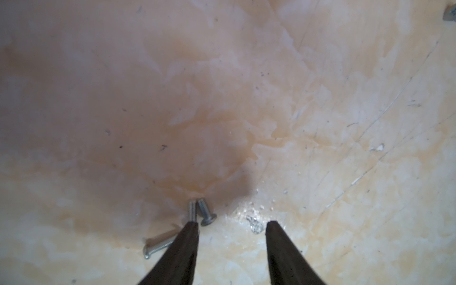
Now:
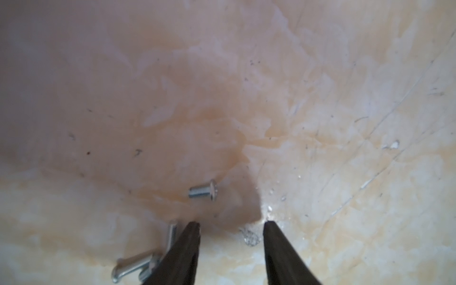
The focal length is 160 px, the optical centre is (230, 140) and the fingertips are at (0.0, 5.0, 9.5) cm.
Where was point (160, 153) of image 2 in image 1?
[182, 149]
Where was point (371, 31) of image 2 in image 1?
[361, 51]
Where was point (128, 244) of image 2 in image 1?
[150, 228]
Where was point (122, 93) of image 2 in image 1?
[152, 96]
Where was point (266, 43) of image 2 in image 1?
[274, 58]
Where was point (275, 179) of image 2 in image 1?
[278, 174]
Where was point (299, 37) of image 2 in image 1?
[302, 54]
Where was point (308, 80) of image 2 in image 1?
[308, 90]
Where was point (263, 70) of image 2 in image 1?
[271, 80]
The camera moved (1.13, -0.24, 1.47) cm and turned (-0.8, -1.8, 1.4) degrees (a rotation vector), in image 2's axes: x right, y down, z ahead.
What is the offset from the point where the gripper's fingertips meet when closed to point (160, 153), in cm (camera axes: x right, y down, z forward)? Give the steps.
Match in image 1: (182, 149)
Lens distortion: small
With the camera's turn undone = (182, 149) rotated by (0.8, 1.8, -1.4) degrees = (188, 148)
Shift in x = 188 - 160 = 28 px
Pixels from centre = 188 - 230 = -42 px
Depth = (focal length * move right - pixels from centre * move ahead) / shift = (160 * 1.13 - (-42) * 1.47) / 28 = (180.8 - (-61.74)) / 28 = 242.54 / 28 = 8.7 cm
Right of the camera = (x - centre x) * depth / focal length = (160 - 230) * 8.7 / 160 = -3.8 cm
Down from the camera = (y - centre y) * depth / focal length = (153 - 140) * 8.7 / 160 = 0.7 cm
From the fingertips = (right, down, depth) - fingertips = (-3.8, 0.7, 8.7) - (0.0, 5.0, 9.5) = (-3.8, -4.3, -0.8) cm
Between the fingers? no
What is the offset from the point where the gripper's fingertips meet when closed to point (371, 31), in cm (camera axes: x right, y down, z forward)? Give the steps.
Match in image 1: (361, 51)
Lens distortion: small
With the camera's turn undone = (361, 51) rotated by (0.8, 1.8, -1.4) degrees = (368, 42)
Shift in y = 42 - 31 = 11 px
Pixels from centre = 42 - 140 = -98 px
Depth = (focal length * move down - pixels from centre * move ahead) / shift = (160 * (-0.24) - (-98) * 1.47) / 11 = (-38.4 - (-144.06)) / 11 = 105.66 / 11 = 9.6 cm
Right of the camera ≈ 8.5 cm
Down from the camera ≈ -6.2 cm
From the fingertips = (right, down, depth) - fingertips = (8.5, -6.2, 9.6) - (0.0, 5.0, 9.5) = (8.5, -11.2, 0.1) cm
Between the fingers? no
